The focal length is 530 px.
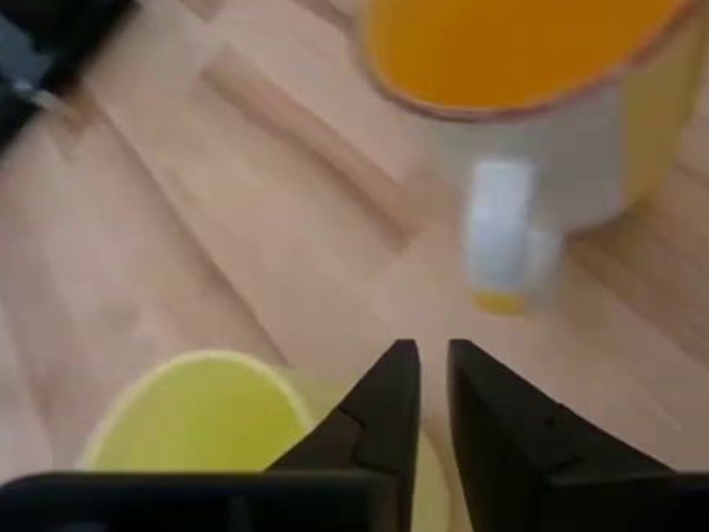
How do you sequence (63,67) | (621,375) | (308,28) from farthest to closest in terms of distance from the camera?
(63,67) > (308,28) > (621,375)

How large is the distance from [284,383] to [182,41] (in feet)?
1.038

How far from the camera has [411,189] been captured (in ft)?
0.788

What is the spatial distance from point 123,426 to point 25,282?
258 mm

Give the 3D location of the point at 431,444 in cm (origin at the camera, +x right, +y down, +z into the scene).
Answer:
(2.9, 6.7, 19.8)

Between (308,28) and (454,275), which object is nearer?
(454,275)

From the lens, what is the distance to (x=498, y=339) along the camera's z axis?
0.199 m

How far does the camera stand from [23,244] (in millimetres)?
380

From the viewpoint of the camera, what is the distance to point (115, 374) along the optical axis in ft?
0.963

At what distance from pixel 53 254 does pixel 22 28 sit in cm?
18.3

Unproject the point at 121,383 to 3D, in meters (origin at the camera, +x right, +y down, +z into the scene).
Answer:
(-0.123, 0.063, 0.288)

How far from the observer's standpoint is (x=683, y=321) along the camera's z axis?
170 millimetres

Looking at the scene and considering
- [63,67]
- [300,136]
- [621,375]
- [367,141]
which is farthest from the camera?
[63,67]

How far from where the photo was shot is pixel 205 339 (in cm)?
27.0

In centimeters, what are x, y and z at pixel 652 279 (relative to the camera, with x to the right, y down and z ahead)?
(10.5, 0.5, 17.9)

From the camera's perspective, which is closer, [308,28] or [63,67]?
[308,28]

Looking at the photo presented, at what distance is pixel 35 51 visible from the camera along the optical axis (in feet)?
1.373

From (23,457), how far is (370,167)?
0.253m

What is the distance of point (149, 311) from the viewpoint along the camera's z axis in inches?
11.68

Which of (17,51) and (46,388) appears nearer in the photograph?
(46,388)

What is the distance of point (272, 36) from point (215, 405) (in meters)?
0.241

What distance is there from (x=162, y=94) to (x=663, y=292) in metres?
0.322

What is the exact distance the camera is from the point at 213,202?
30.1 centimetres
